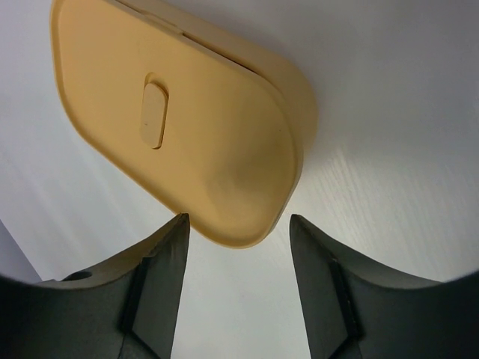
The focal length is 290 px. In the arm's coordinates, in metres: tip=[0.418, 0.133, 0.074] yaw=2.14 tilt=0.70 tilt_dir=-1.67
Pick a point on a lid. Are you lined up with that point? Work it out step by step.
Lid: pixel (191, 123)
Spot straight below the gripper: (248, 212)
Error right in the image ≈ -0.035 m
Error up in the image ≈ 0.044 m
Image right, in the arm's axes = (cos(yaw), sin(yaw)) = (cos(2.14), sin(2.14)) = (-0.539, 0.842)
Image up, in the arm's axes = (-sin(yaw), cos(yaw)) = (-0.842, -0.539)
Move = error right × image right + error up × image up = -0.035 × (-0.539, 0.842) + 0.044 × (-0.842, -0.539) = (-0.018, -0.053) m
Target = tip + move = (0.418, 0.133) + (-0.018, -0.053) = (0.400, 0.080) m
Distance to move = √((-0.018)² + (-0.053)²) = 0.056 m
Lined up (within 0.02 m)? 0.056 ≥ 0.02, so no
